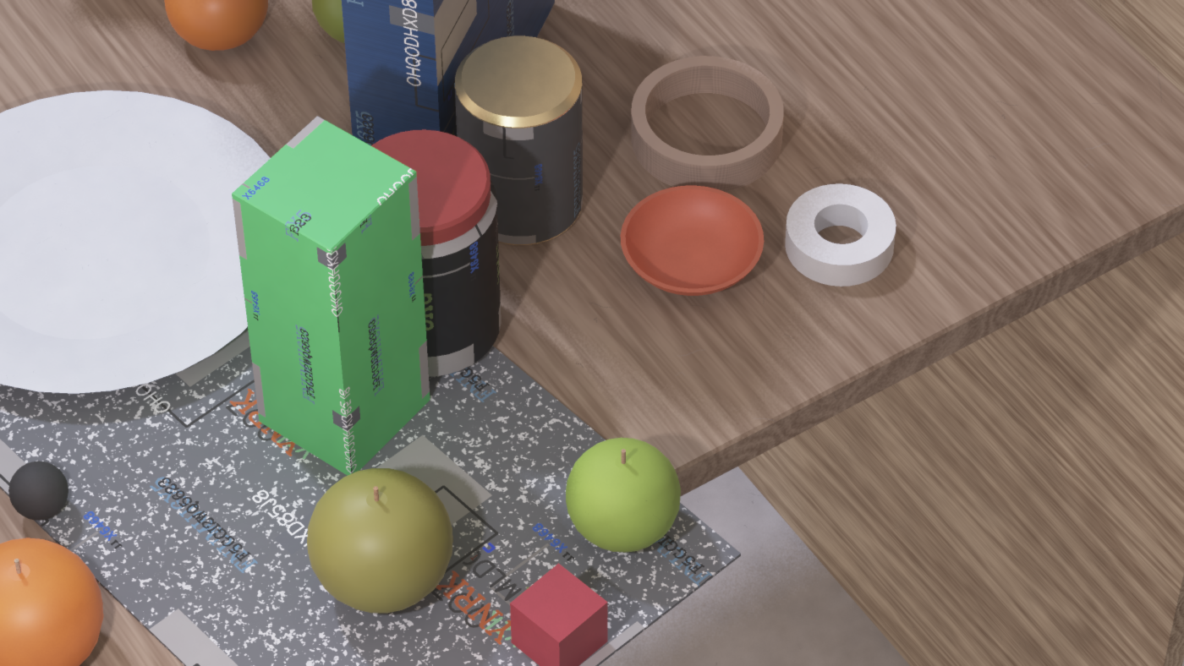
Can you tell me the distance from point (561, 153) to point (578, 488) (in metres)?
0.23

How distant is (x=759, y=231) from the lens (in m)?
2.03

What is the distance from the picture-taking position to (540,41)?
2002 mm

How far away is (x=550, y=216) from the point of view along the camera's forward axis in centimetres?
202.9

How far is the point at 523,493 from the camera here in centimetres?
192.3

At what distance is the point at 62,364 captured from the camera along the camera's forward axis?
1969 mm

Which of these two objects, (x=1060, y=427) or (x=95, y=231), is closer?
(x=95, y=231)

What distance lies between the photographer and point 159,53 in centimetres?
215.1

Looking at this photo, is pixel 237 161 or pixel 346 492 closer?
pixel 346 492

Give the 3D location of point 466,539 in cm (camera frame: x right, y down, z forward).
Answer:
(-7.0, 11.5, 190.2)

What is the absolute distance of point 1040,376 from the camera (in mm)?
2451

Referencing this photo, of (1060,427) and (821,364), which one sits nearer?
(821,364)

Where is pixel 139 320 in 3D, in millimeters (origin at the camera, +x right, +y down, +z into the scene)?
(-264, -7, 2000)

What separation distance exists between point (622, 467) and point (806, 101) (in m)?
0.36

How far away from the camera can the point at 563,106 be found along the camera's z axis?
1971 mm

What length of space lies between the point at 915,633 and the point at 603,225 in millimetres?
880

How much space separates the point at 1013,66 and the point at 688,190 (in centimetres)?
24.1
